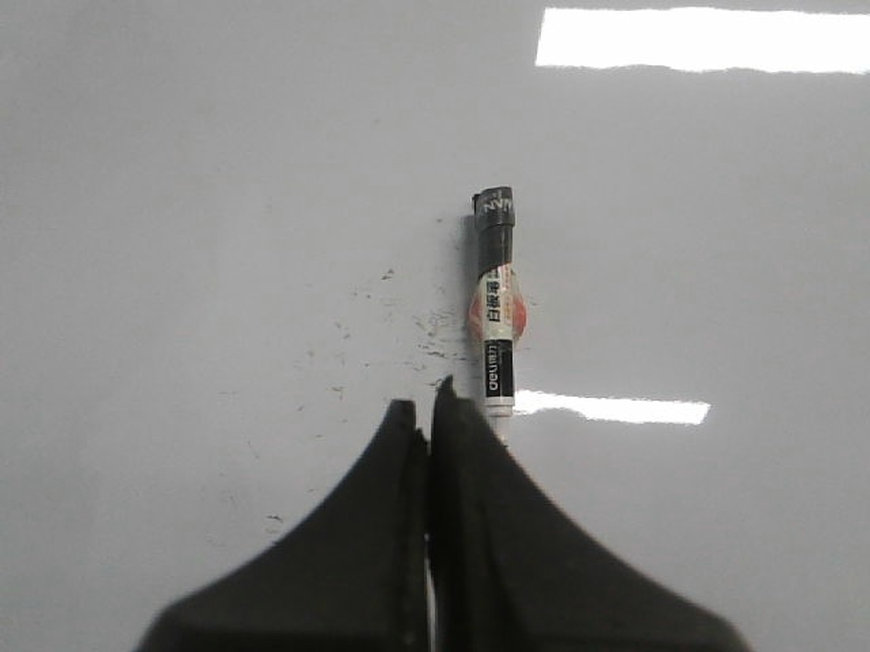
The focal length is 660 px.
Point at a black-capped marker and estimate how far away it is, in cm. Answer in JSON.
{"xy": [496, 313], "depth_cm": 32.9}
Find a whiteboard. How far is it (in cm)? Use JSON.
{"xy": [204, 204], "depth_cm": 37.2}
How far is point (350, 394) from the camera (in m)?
0.346
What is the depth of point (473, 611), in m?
0.068
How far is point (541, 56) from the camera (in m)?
0.389
